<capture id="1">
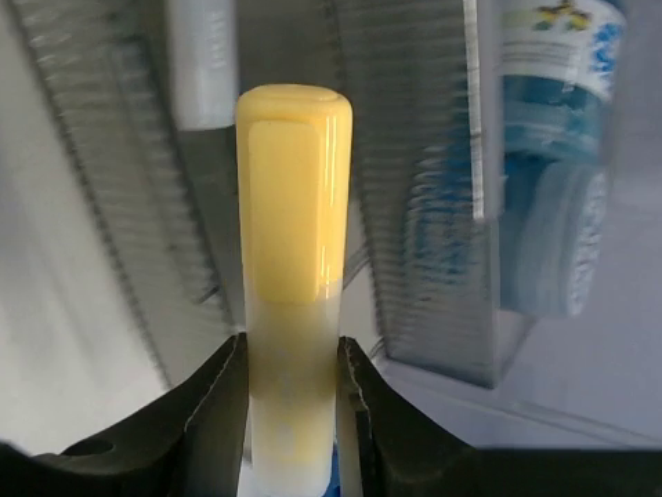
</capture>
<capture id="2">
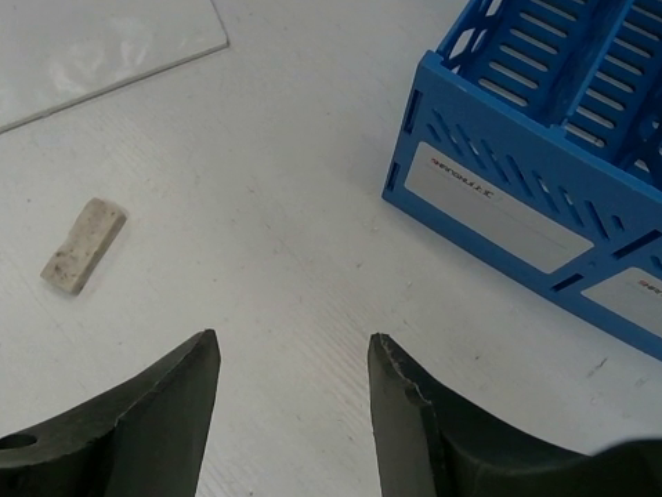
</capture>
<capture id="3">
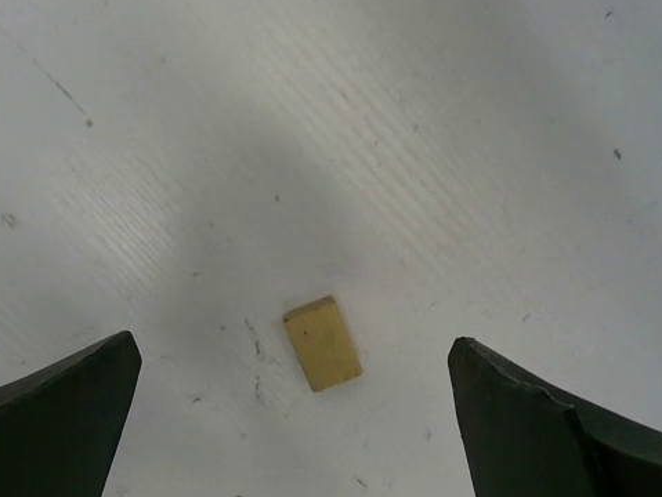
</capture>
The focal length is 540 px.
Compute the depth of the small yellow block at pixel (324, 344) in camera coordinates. ~20.9 cm
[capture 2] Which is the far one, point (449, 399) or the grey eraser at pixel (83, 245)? the grey eraser at pixel (83, 245)
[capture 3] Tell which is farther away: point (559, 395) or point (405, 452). point (405, 452)
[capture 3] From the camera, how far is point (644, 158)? ~22.0 cm
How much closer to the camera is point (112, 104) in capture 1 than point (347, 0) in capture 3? 5.9 cm
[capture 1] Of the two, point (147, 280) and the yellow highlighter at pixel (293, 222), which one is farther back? point (147, 280)
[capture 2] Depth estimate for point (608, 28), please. ~21.9 cm
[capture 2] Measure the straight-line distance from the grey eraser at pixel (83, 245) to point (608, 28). ~27.1 cm
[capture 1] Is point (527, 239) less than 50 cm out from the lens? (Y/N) Y
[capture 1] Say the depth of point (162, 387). ~27.7 cm
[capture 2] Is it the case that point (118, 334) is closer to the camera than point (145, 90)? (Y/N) Y
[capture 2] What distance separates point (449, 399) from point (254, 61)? ~29.7 cm
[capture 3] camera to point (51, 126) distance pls ~19.5 cm
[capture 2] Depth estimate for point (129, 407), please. ~8.9 cm
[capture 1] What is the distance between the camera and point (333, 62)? ~18.3 cm
